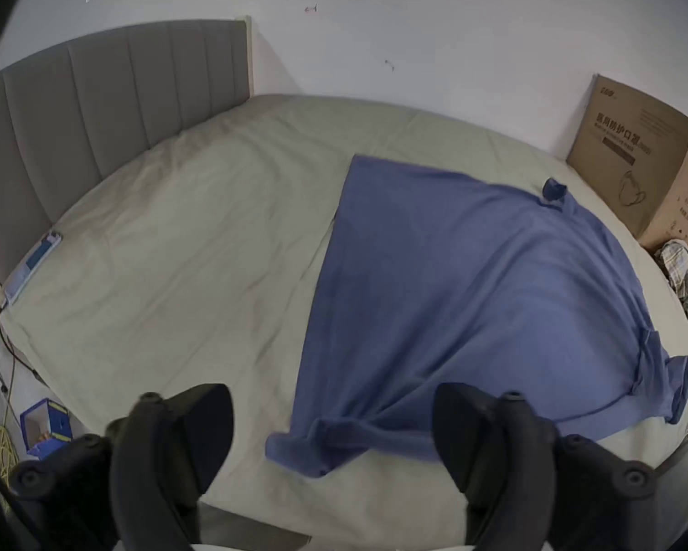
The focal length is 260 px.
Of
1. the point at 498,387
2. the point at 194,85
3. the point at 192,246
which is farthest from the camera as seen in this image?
the point at 194,85

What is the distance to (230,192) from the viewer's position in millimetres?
347

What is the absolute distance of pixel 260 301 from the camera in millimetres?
226

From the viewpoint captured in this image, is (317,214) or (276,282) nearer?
(276,282)

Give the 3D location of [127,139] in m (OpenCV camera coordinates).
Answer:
(-0.514, -0.324, 0.414)

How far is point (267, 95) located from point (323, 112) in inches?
17.24

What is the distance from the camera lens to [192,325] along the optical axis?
0.658 ft

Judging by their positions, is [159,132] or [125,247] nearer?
[125,247]

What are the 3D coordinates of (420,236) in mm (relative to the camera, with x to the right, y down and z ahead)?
(94, -48, 309)

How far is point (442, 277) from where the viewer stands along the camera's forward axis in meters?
0.27

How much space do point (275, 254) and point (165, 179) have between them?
0.31 metres

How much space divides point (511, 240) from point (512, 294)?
0.374ft

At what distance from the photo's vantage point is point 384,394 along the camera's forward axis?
0.589 ft

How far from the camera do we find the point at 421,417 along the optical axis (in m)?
0.17

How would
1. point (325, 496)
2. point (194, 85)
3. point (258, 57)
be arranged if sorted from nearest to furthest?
point (325, 496) < point (194, 85) < point (258, 57)

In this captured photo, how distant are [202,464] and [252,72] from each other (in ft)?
4.26

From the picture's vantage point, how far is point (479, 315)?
0.764 feet

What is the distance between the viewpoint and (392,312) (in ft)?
0.76

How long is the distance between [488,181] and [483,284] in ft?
1.06

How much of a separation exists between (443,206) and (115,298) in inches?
17.55

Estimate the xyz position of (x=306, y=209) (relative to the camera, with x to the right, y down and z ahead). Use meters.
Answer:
(-0.049, -0.086, 0.326)

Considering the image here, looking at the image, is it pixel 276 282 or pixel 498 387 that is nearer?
pixel 498 387

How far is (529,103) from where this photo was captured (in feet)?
2.48
